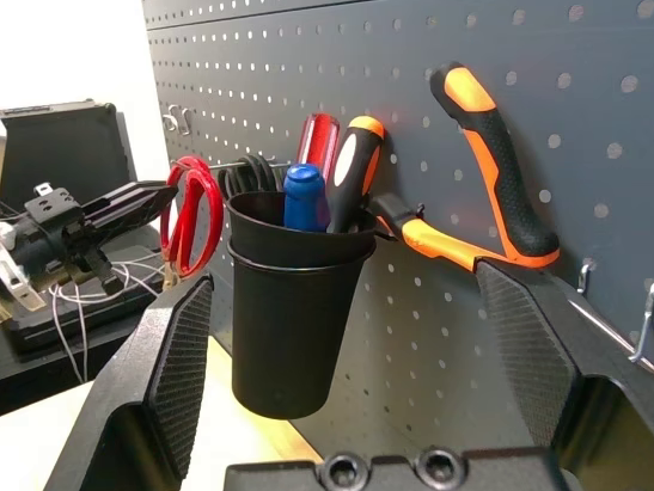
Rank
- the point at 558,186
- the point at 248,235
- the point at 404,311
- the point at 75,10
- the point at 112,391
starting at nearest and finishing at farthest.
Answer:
the point at 112,391, the point at 558,186, the point at 248,235, the point at 404,311, the point at 75,10

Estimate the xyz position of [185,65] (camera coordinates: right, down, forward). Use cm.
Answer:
(-14.2, -18.1, 47.1)

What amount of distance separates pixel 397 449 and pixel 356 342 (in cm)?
8.6

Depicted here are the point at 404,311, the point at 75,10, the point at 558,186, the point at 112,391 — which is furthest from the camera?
the point at 75,10

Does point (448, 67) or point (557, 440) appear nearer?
point (557, 440)

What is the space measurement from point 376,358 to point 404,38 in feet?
0.694

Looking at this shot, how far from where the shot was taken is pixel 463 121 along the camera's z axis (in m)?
0.201

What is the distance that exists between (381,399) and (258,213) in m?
0.170

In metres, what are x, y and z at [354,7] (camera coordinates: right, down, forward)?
(0.015, -0.131, 0.260)

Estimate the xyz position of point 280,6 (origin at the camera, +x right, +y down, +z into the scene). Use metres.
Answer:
(-0.031, -0.160, 0.315)

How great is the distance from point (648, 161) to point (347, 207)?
0.138m

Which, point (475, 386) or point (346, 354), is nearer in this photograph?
point (475, 386)

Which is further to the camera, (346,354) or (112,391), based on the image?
(346,354)

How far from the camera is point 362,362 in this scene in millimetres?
354

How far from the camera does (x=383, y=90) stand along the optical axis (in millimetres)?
260

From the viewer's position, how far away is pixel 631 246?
0.579 ft

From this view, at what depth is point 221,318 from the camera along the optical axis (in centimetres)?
60.0

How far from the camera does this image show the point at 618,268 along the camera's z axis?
0.598 feet

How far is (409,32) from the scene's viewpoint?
0.235 metres

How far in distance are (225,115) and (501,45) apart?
0.286 m

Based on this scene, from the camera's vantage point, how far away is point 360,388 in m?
0.368

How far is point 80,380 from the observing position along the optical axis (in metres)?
0.750

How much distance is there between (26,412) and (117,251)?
1.719 feet
